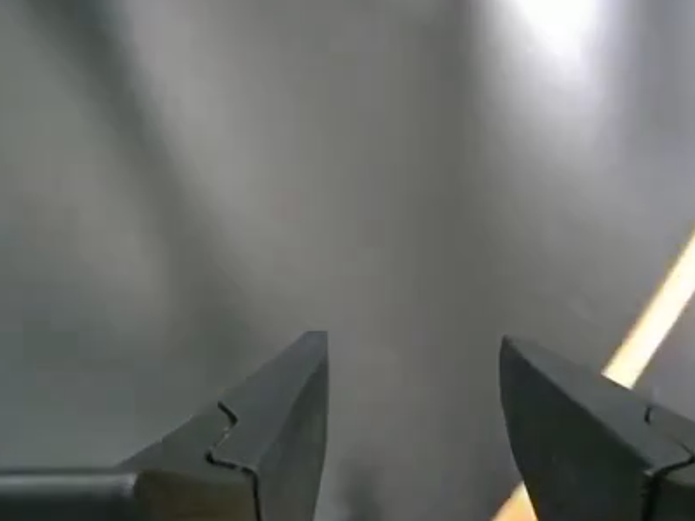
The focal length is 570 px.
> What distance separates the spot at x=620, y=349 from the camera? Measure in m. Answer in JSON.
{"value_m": 0.15}
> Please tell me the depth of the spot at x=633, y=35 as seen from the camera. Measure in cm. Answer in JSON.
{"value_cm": 24}
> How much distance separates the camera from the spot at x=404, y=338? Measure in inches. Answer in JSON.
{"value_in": 6}
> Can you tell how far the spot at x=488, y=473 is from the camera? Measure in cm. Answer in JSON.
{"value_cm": 13}
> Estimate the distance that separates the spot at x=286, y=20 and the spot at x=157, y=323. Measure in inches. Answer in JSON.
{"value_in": 7}
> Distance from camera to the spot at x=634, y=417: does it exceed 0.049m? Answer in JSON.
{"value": true}
